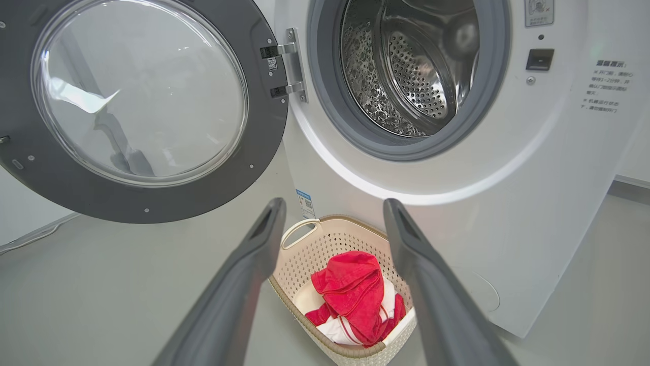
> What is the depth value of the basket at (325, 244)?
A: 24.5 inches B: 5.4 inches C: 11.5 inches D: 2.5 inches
A: 24.5 inches
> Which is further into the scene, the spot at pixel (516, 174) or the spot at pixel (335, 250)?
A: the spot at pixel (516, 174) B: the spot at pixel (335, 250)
B: the spot at pixel (335, 250)
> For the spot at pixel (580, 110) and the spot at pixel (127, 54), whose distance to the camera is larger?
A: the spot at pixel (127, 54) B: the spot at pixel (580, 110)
A: the spot at pixel (127, 54)
